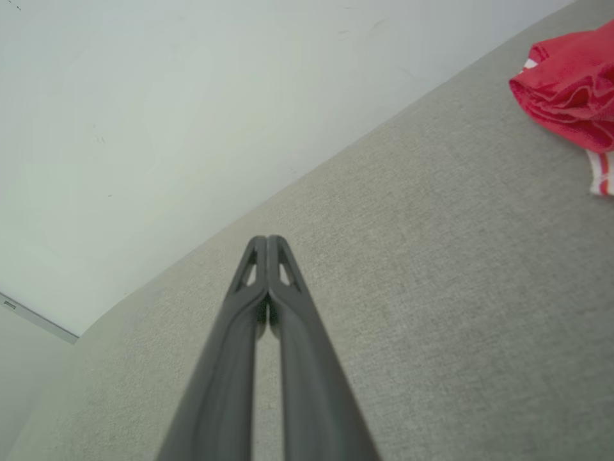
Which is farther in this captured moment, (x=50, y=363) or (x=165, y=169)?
(x=50, y=363)

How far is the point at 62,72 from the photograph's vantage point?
526 mm

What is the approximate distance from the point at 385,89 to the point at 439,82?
92mm

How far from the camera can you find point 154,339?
14.95 inches

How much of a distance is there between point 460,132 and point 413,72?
333mm

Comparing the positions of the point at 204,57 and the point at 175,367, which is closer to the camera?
the point at 175,367

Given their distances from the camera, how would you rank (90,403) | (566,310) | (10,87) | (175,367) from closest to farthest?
(566,310) → (175,367) → (90,403) → (10,87)

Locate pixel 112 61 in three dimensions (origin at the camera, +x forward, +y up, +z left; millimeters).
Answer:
(524, 315, 359)

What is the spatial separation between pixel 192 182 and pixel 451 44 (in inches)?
21.80

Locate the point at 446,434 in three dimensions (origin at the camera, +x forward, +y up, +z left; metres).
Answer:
(0.157, -0.098, -0.067)

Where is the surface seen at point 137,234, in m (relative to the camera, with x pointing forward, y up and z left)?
(0.753, -0.010, 0.436)

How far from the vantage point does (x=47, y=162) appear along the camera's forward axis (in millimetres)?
627

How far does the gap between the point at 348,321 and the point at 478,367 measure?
8.3 centimetres

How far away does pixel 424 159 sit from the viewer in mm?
302

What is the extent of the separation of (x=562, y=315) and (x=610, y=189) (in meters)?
0.077

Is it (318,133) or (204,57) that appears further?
(318,133)

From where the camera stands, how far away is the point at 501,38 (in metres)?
0.545

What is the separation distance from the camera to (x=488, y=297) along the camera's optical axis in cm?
18.7

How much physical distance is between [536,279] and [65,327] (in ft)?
4.332

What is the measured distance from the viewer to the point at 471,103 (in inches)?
12.73

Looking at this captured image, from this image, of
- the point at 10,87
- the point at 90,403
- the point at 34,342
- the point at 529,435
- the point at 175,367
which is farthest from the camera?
the point at 34,342

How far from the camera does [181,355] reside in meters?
0.319

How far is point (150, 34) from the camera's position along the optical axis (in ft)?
1.659
